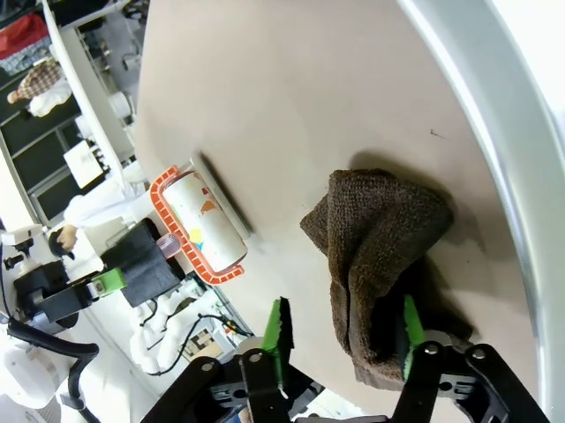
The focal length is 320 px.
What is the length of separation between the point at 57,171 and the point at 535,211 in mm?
6153

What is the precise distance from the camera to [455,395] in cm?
8.4

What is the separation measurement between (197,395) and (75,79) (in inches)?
68.36

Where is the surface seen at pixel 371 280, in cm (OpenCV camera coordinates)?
(3.6, 2.3, 12.0)

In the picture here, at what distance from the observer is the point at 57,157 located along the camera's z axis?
15.471 ft

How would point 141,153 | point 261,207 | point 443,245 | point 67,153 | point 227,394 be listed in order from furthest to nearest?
point 67,153 → point 141,153 → point 261,207 → point 443,245 → point 227,394

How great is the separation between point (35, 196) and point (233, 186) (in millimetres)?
5963

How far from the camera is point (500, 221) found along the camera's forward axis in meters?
0.106

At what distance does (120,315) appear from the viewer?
176.04 inches

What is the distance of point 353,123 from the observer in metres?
0.143

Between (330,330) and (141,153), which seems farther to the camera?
(141,153)

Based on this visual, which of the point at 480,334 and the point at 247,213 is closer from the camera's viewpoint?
the point at 480,334

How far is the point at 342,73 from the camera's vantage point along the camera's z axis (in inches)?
5.09

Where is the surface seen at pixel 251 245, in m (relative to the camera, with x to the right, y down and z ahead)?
(-0.031, 0.028, 0.370)

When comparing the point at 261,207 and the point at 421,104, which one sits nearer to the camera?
the point at 421,104

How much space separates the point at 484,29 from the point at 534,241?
0.206 feet

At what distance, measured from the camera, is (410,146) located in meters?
0.124

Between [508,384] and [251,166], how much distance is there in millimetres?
224

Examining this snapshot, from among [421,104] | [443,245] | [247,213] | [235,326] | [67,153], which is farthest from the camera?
[67,153]

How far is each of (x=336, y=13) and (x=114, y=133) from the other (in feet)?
5.037

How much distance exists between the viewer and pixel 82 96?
1304 millimetres

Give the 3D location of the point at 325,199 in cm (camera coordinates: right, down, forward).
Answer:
(2.6, -1.2, 17.2)

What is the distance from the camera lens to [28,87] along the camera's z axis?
333.7 cm
